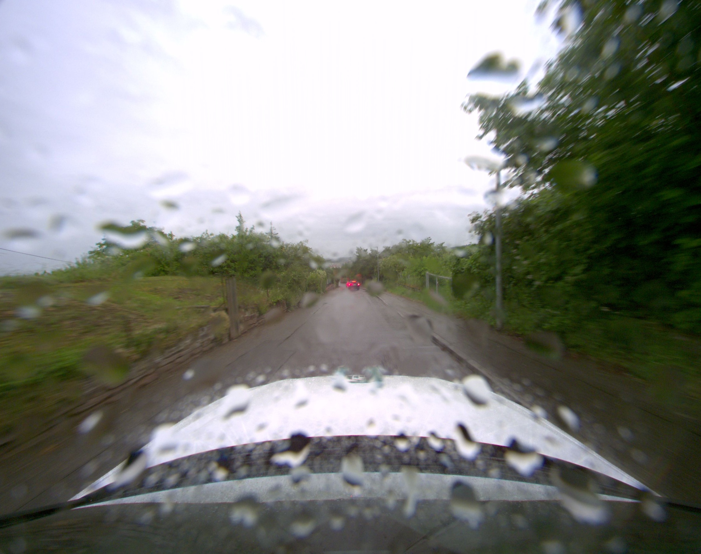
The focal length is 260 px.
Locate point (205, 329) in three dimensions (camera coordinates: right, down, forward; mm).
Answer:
(-3224, 1139, 5657)

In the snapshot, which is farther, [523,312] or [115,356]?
[523,312]

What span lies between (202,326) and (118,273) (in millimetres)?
7781

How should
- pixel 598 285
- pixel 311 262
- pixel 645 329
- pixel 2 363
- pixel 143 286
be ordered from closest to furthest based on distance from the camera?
pixel 2 363 < pixel 645 329 < pixel 598 285 < pixel 143 286 < pixel 311 262

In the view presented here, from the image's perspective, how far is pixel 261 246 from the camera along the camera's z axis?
616 inches

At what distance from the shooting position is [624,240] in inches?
153

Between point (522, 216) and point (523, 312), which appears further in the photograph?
point (522, 216)

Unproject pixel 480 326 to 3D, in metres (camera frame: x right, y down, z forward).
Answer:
(3.47, 1.38, 7.25)

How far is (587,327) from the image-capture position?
4.23 metres

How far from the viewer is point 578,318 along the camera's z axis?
15.1 ft

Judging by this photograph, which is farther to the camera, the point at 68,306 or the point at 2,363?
the point at 68,306

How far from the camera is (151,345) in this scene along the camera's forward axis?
4050mm

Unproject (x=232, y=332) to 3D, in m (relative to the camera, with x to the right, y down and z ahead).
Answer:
(-3.23, 1.47, 6.90)

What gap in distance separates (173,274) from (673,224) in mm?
17071

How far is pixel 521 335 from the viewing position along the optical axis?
5.78 m

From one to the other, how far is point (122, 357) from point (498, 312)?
26.2 feet

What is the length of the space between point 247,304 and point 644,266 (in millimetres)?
8780

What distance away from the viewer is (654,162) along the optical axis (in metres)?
2.80

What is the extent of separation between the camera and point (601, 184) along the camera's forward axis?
9.38ft

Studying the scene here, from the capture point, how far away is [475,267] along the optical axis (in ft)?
29.1

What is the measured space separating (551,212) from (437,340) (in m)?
3.74

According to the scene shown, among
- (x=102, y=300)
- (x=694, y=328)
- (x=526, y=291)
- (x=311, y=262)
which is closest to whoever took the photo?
(x=694, y=328)

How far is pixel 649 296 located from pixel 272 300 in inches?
396
